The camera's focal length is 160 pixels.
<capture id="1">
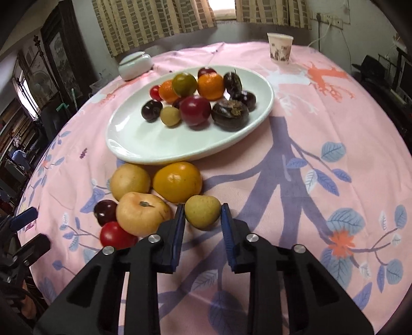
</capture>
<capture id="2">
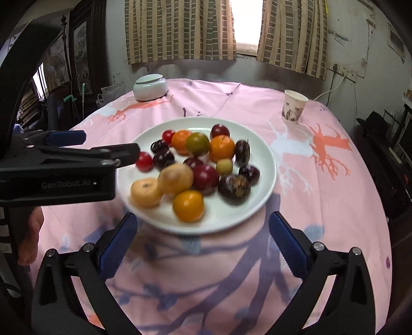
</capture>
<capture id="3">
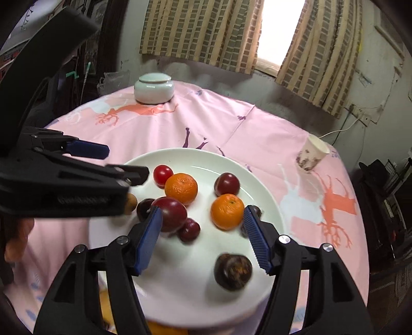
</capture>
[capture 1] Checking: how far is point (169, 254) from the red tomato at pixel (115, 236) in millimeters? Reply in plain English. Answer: Around 70 mm, point to point.
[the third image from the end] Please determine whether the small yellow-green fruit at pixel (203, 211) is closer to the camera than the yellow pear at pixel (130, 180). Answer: Yep.
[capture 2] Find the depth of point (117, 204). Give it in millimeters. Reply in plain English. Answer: That's 217 mm.
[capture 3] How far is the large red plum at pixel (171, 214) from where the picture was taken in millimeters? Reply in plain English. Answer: Roughly 140 mm.
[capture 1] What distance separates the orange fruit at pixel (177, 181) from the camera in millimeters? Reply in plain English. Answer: It's about 126 mm away.
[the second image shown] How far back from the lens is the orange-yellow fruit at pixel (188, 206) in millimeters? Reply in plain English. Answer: It's about 175 mm away.
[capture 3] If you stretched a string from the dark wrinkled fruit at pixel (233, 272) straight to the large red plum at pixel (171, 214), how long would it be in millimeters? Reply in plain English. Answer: roughly 92 mm
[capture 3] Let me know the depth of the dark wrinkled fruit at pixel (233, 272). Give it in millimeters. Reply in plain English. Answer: 141 mm from the camera.
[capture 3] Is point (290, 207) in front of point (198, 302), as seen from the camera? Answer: Nope.
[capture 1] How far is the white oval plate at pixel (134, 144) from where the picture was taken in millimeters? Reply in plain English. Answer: I'd say 207 mm.
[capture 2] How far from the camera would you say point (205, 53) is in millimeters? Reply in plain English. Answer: Its depth is about 863 mm.
